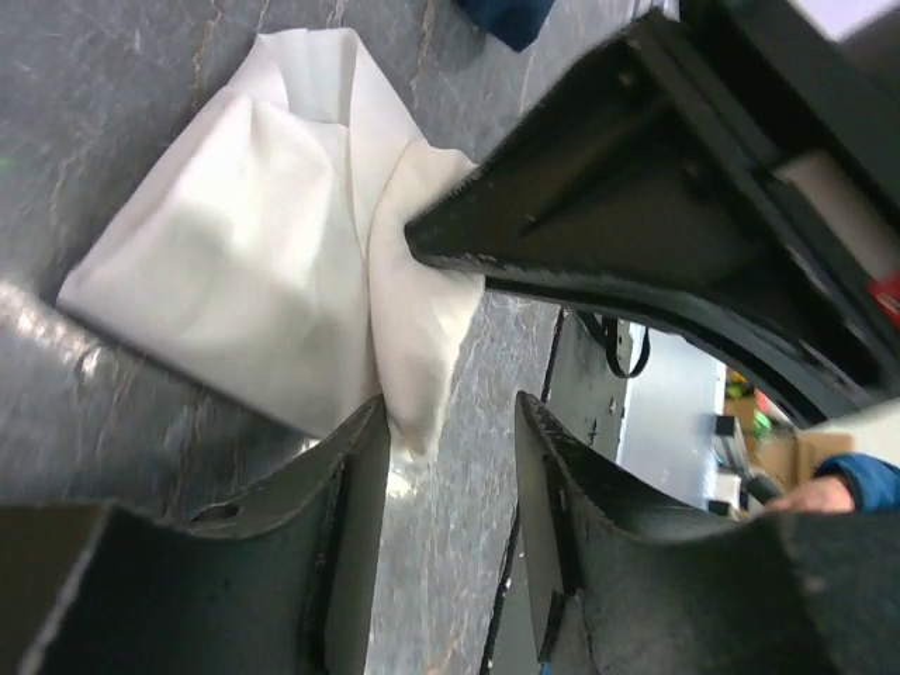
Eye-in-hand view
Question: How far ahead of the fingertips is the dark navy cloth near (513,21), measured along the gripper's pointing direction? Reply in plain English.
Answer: For the fingertips to be even with the dark navy cloth near (513,21), the arm must advance 14.4cm.

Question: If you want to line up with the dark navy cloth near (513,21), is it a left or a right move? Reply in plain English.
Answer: The lateral correction needed for the dark navy cloth near (513,21) is to the right.

